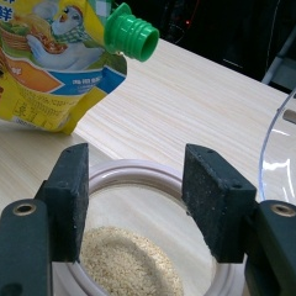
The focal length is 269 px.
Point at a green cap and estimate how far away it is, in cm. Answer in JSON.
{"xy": [132, 31], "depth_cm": 12.9}
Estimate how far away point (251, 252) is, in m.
0.07
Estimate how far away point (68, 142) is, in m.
0.28
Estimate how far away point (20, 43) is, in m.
0.17
